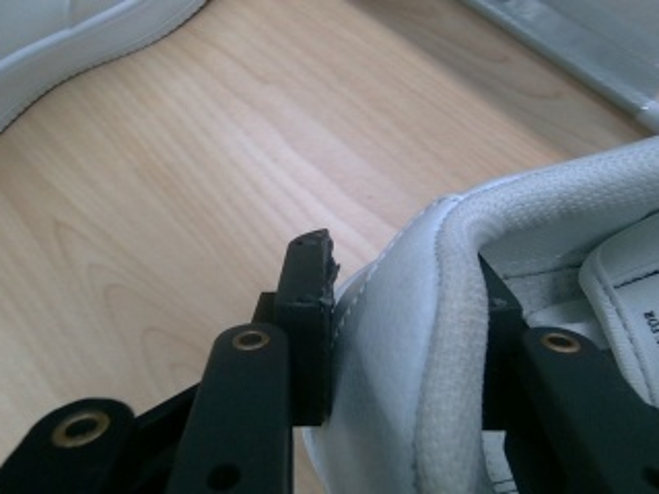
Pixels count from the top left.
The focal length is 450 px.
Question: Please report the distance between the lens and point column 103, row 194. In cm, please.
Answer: ~23.0 centimetres.

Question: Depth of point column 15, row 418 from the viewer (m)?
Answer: ~0.199 metres.

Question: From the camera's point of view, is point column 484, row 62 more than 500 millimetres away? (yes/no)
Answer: No.

